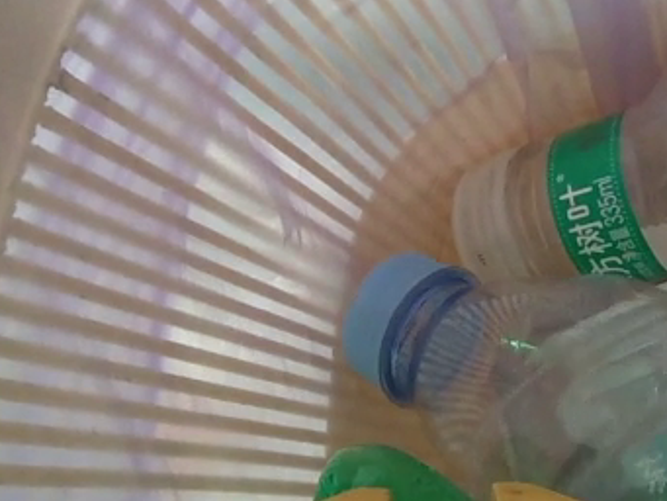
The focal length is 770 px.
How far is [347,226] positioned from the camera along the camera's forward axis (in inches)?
6.79

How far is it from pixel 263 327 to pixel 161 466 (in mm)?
33

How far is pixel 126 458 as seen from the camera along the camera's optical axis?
0.12 metres

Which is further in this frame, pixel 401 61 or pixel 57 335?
pixel 401 61

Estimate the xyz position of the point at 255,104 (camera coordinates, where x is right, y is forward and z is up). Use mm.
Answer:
(-14, 146, 27)

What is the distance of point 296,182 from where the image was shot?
0.521 feet

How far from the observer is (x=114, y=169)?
0.409 ft

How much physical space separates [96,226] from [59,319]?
1.5cm

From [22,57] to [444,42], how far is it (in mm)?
86

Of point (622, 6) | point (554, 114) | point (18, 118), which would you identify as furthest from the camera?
point (554, 114)

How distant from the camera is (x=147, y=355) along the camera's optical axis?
131mm

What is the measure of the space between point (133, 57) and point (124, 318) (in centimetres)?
4.1

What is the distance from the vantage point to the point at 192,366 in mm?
138

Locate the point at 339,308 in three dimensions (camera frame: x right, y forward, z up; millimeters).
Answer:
(2, 171, -13)

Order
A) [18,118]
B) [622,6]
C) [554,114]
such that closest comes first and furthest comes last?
[18,118] < [622,6] < [554,114]

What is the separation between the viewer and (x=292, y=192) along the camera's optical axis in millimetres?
158

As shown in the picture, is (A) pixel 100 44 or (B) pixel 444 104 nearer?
(A) pixel 100 44

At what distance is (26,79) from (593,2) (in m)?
0.11

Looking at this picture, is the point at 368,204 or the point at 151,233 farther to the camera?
the point at 368,204

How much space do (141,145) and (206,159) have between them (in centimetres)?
1.4

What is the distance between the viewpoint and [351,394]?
0.567 feet

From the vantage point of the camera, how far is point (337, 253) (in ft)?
0.56

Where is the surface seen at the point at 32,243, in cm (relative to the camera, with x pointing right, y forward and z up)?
(-4.1, 11.3, 0.1)
